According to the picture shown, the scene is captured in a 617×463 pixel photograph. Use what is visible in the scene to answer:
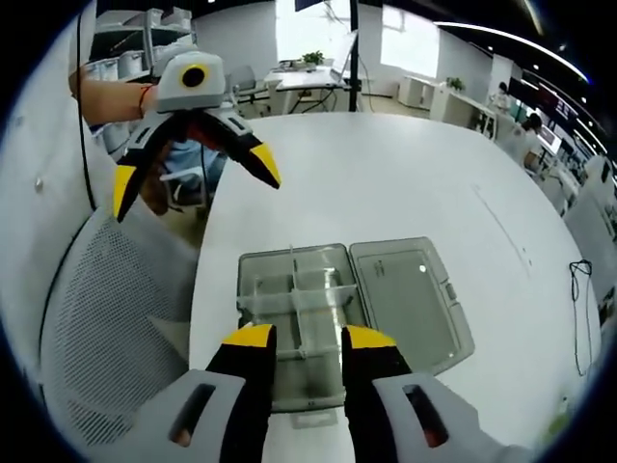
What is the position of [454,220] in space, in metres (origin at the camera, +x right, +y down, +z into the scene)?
(0.261, -0.029, 0.299)

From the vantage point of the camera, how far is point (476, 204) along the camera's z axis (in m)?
0.327

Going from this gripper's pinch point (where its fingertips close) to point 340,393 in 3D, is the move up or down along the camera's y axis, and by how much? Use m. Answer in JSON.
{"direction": "down", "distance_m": 0.091}

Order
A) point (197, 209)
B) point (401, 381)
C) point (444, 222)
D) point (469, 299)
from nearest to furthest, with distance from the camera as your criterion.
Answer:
point (401, 381), point (469, 299), point (444, 222), point (197, 209)

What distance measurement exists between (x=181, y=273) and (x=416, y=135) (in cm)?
71.8

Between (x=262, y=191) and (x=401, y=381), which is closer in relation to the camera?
(x=401, y=381)

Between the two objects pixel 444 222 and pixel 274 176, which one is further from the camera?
pixel 444 222

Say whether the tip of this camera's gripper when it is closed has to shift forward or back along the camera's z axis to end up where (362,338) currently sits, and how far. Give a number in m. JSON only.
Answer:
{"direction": "back", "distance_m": 0.034}

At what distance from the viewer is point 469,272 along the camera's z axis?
23.3 cm

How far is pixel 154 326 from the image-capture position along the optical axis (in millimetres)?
173

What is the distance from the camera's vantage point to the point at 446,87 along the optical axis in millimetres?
2368

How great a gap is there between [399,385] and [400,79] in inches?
209.58

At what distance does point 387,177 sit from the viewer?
375 millimetres

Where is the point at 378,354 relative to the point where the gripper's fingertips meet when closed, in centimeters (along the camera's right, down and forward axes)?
(2.7, -0.8, -4.8)

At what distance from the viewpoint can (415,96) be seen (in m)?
3.212

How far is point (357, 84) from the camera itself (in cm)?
71.1

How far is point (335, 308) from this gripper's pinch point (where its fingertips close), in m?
0.096

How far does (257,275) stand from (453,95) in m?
4.000

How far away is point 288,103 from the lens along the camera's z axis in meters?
1.895

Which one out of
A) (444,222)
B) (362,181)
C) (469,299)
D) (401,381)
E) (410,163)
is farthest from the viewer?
(410,163)

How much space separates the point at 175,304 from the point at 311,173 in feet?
1.070

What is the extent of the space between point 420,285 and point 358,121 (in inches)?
23.40

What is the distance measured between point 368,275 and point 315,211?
14.2cm

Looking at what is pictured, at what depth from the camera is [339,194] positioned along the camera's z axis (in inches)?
13.48

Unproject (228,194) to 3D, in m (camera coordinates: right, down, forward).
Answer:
(-0.149, -0.078, 0.354)

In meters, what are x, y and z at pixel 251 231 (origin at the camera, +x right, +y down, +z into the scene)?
(-0.086, -0.008, 0.295)

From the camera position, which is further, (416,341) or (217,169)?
(217,169)
